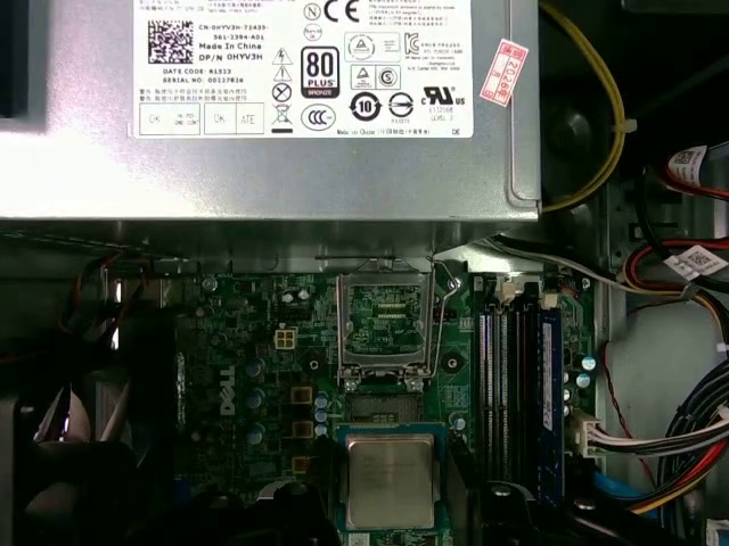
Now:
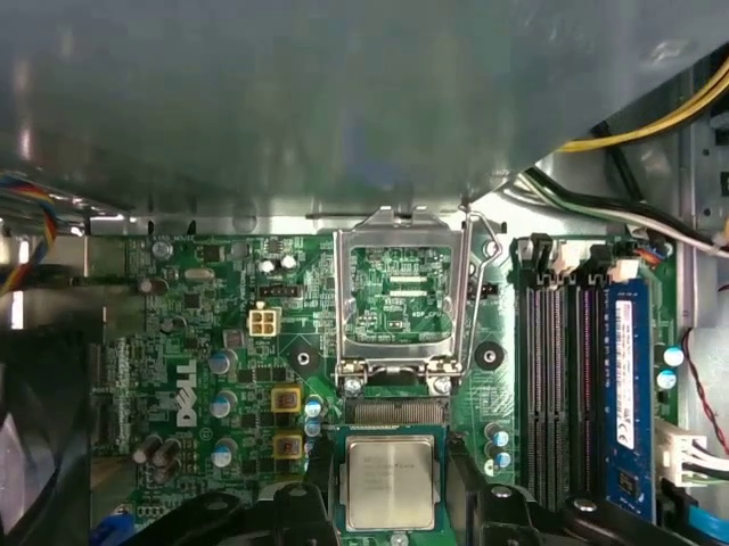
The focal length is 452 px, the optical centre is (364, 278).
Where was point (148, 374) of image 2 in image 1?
[199, 376]
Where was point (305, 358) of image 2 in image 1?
[315, 364]
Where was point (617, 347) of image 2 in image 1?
[543, 357]
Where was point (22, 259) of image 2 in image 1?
[118, 297]
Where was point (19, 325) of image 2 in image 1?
[116, 345]
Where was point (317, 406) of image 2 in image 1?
[324, 400]
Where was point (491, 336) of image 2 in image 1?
[453, 348]
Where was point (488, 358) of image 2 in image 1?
[451, 365]
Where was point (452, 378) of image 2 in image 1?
[424, 379]
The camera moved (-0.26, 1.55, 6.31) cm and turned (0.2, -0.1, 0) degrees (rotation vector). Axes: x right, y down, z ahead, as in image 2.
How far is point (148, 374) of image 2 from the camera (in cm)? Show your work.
Same point in image 1: (199, 376)
Lens distortion: small
With the camera's turn undone = (199, 376) rotated by (-0.2, 0.1, 0) degrees = (200, 378)
Shift in x = 200 - 148 = 52 px
Pixels from centre = 200 - 364 = -164 px
Depth = (focal length * move right - pixels from centre * move ahead) / shift = (452 * (-0.26) - (-164) * 6.31) / 52 = (-117.52 - (-1034.84)) / 52 = 917.32 / 52 = 17.6 cm
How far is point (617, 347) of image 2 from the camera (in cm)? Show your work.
Same point in image 1: (543, 357)
Lens distortion: small
With the camera's turn undone = (543, 357) rotated by (-0.2, 0.1, 0) degrees = (544, 359)
Shift in x = 544 - 617 = -73 px
Pixels from centre = 544 - 364 = 180 px
Depth = (focal length * move right - pixels from centre * move ahead) / shift = (452 * (-0.26) - 180 * 6.31) / (-73) = (-117.52 - 1135.8) / (-73) = -1253.32 / (-73) = 17.2 cm
